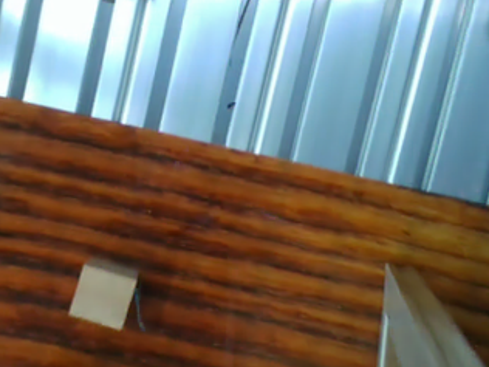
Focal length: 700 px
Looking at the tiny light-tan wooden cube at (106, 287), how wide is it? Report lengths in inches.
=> 1.2
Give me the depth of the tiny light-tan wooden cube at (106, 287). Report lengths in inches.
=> 14.9
